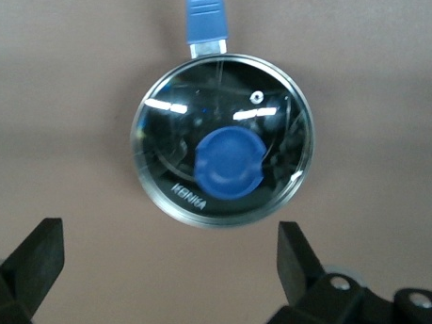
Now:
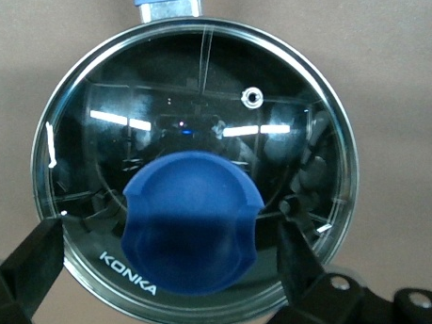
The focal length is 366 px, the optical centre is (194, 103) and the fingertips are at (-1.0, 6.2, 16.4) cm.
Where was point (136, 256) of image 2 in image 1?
[200, 179]
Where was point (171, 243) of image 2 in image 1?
[219, 171]
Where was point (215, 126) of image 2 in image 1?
[236, 112]
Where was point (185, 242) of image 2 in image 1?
[225, 174]
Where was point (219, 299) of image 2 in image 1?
[237, 211]
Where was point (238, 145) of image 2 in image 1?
[249, 123]
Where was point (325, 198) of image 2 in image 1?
[298, 154]
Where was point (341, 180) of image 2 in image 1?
[304, 141]
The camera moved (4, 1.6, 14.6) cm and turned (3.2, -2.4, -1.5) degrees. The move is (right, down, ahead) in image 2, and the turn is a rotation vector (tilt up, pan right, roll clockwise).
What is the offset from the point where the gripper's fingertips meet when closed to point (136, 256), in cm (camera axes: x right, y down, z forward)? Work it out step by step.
In image 1: (200, 179)
Lens distortion: small
Corrected for the turn = (200, 179) rotated by (-3.2, 2.4, 1.5) degrees = (213, 201)
Disparity in x = 213 - 136 = 77 px
Pixels from centre = 213 - 194 = 19 px
Depth = (focal length · move right - pixels from centre · move ahead) / disparity = (366 · 4 - 19 · 14.6) / 77 = (1464 - 277.4) / 77 = 1186.6 / 77 = 15.4 cm
Right of the camera = (x - centre x) · depth / focal length = (136 - 194) · 15.4 / 366 = -2.4 cm
Down from the camera = (y - centre y) · depth / focal length = (256 - 103) · 15.4 / 366 = 6.4 cm
From the fingertips = (right, down, depth) - fingertips = (-2.4, 6.4, 15.4) - (-1.0, 6.2, 16.4) = (-1.4, 0.2, -1.0) cm
Between the fingers? yes
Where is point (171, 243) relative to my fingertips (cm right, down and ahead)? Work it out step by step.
In image 1: (219, 171)
Lens distortion: small
Corrected for the turn = (219, 171) rotated by (-3.2, 2.4, 1.5) degrees = (233, 194)
Disparity in x = 233 - 171 = 62 px
Pixels from centre = 233 - 194 = 39 px
Depth = (focal length · move right - pixels from centre · move ahead) / disparity = (366 · 4 - 39 · 14.6) / 62 = (1464 - 569.4) / 62 = 894.6 / 62 = 14.4 cm
Right of the camera = (x - centre x) · depth / focal length = (171 - 194) · 14.4 / 366 = -0.9 cm
Down from the camera = (y - centre y) · depth / focal length = (243 - 103) · 14.4 / 366 = 5.5 cm
From the fingertips = (right, down, depth) - fingertips = (-0.9, 5.5, 14.4) - (-1.0, 6.2, 16.4) = (0.1, -0.7, -2.0) cm
Between the fingers? yes
